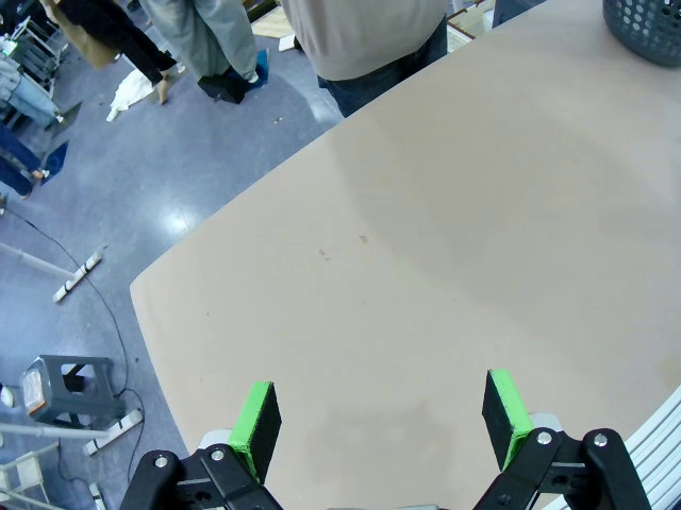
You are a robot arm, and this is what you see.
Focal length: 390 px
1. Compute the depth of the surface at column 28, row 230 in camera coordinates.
~233 cm.
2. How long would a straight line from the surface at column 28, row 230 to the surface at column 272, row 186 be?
~295 cm.
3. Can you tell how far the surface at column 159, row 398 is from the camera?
~151 cm.
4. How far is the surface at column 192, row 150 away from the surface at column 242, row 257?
~163 cm.
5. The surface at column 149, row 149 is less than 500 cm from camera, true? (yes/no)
Yes.
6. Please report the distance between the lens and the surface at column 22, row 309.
~207 cm.
